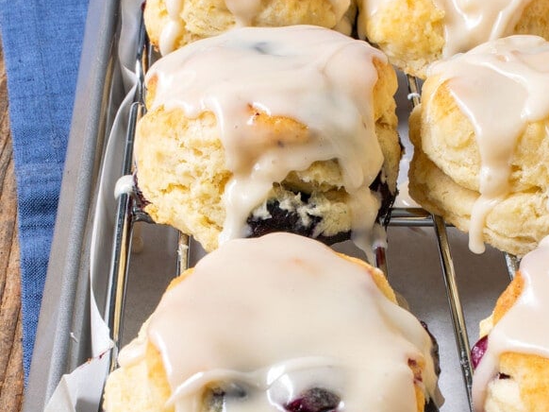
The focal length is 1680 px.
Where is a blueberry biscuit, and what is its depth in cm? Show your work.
Location: (277, 393)
Endpoints: (107, 399), (437, 387)
Apparent size = sqrt((437 - 107)^2 + (399 - 387)^2) = 330 px
Physical size: about 7.2 cm
Distance = focal length * physical size / apparent size = 1680 * 7.2 / 330 = 36.7 cm
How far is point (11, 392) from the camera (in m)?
0.442
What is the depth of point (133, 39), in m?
0.527
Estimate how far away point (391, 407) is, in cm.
36.2
